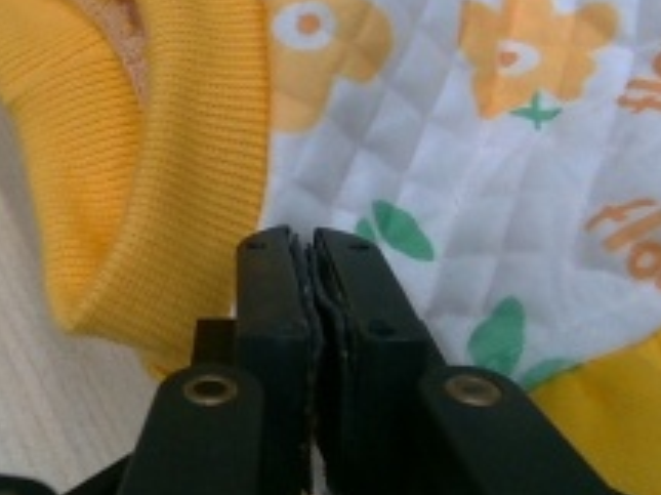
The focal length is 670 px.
Query: the camera and the garment at (576, 72) more than 8.4 centimeters apart?
Result: yes
Query: The ribbed yellow collar at (115, 72): less than 20 centimeters from camera?
Result: yes
Query: how far away is the garment at (576, 72) from the ribbed yellow collar at (115, 72)
Result: The distance is about 8.3 centimeters.
Query: camera to point (419, 225) distance pls
Result: Depth: 10.1 centimeters.
Query: Using depth, how far is point (631, 241) from point (601, 305)?
Result: It's about 1.1 centimeters.
Query: What's the distance from my viewpoint to point (518, 102)?
Result: 12.6 centimeters from the camera.
Query: How far is point (419, 225) from point (508, 459)?
Result: approx 4.5 centimeters
Query: Point (508, 459) — depth?
Result: Roughly 6.1 centimeters.
